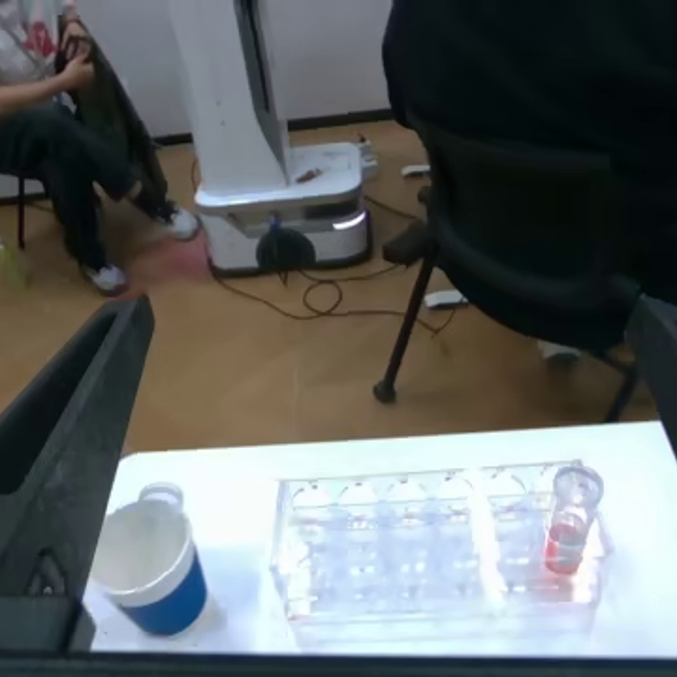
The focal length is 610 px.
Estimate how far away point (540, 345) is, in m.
1.644
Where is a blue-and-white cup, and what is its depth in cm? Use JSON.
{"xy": [157, 593], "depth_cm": 41.2}
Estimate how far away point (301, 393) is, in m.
1.667
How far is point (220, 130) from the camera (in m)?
1.888
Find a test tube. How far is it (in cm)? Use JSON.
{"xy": [576, 482], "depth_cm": 39.1}
